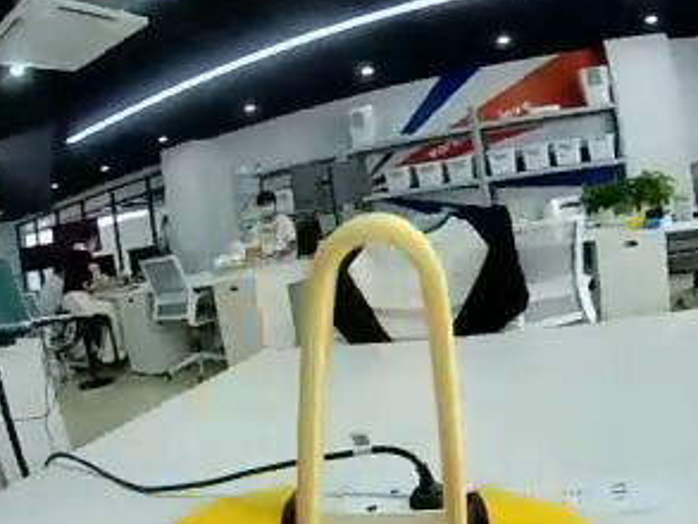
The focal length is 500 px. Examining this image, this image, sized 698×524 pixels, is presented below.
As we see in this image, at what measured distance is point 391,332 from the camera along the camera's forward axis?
3.581ft

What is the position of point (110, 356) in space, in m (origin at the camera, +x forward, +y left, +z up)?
(4.143, 2.171, -0.842)

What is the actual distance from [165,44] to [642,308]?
4018 mm

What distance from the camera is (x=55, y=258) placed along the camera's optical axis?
14.606ft

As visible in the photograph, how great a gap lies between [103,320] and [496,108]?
168.80 inches

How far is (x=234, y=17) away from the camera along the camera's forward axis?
11.848 feet

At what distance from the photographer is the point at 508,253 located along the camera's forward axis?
1.025 meters

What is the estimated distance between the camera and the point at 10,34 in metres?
2.307

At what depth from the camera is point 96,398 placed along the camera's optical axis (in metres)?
3.445

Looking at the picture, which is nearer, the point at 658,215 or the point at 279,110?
the point at 658,215

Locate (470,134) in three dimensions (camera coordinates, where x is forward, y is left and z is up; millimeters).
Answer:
(4785, -1197, 1275)

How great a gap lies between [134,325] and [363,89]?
3401 mm

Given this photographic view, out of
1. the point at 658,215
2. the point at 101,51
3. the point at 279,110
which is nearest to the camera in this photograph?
the point at 658,215

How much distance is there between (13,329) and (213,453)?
1.395m

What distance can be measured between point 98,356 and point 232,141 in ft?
9.790

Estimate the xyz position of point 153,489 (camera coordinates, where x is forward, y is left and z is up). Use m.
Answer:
(0.490, 0.222, -0.252)

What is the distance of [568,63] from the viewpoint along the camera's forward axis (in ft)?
14.468

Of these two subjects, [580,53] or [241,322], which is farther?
[580,53]

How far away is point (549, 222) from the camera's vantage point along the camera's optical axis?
216.6 centimetres

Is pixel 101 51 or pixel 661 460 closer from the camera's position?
pixel 661 460

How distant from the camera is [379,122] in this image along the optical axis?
5265 mm

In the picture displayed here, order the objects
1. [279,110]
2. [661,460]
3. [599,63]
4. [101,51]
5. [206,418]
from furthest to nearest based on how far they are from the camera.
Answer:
[279,110]
[599,63]
[101,51]
[206,418]
[661,460]

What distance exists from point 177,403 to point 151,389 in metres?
3.047
